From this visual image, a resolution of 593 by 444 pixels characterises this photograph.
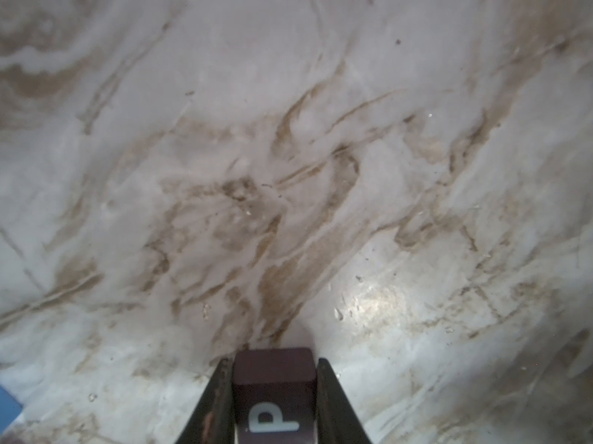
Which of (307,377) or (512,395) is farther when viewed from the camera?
(512,395)

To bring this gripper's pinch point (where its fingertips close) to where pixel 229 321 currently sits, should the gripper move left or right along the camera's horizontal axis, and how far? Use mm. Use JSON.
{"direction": "left", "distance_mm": 19}

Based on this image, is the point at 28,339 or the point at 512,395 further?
the point at 512,395

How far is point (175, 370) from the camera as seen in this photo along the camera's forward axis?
0.097 m

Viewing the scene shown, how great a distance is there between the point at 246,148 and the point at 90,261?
0.069 m

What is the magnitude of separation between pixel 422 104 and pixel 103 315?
0.436 feet

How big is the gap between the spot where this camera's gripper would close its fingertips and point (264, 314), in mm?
21

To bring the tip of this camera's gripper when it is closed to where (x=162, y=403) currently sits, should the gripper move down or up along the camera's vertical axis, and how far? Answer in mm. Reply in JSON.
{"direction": "down", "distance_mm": 19}

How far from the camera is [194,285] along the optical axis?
0.090m

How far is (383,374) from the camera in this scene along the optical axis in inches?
4.08

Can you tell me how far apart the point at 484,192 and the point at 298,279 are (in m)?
0.070

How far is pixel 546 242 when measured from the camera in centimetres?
9.6

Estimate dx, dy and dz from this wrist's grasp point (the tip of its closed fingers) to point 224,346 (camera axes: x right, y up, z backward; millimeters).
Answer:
(-21, 7, -3)

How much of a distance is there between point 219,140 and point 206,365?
82 millimetres

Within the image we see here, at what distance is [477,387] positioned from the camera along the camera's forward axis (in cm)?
10.8

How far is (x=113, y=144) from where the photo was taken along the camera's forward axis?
78mm

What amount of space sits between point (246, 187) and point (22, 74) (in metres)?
0.075

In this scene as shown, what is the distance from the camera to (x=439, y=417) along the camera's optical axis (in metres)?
0.110

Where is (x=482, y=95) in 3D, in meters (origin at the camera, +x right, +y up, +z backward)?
(0.057, 0.037, -0.084)

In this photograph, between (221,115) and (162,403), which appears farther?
(162,403)

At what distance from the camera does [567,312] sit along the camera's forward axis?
10.3 centimetres

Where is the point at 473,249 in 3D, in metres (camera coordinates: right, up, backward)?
(0.063, -0.009, -0.095)

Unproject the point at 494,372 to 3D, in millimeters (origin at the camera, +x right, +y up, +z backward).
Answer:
(80, -58, -107)

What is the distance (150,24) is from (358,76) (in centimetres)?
6.4

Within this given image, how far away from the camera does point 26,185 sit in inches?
3.08
